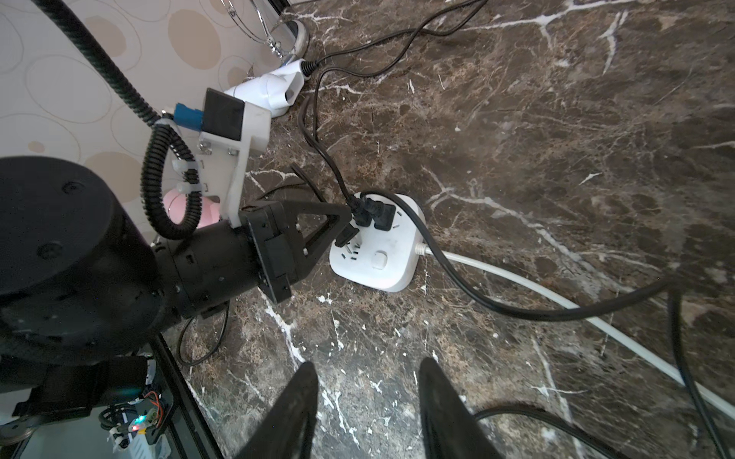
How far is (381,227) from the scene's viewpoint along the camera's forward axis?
0.271 metres

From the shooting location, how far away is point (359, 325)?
0.286 metres

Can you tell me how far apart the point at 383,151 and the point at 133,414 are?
53.2 cm

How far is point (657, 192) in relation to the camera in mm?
203

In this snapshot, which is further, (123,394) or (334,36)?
(334,36)

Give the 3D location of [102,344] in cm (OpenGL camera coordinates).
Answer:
(-14.7, -6.0, -14.3)

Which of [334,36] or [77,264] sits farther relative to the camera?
[334,36]

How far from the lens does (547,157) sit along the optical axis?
0.249 metres

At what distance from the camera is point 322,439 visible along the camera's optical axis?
26.6 cm

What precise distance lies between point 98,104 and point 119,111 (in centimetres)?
3.0

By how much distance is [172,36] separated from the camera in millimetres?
552

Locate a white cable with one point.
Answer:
(517, 282)

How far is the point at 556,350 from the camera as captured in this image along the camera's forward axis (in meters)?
0.202

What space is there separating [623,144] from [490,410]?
24.1cm

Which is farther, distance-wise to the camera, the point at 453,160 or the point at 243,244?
the point at 453,160

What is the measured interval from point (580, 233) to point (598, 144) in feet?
0.265

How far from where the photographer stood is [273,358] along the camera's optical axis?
1.074 ft

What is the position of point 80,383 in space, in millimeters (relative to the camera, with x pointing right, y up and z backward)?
(-383, -194, -344)
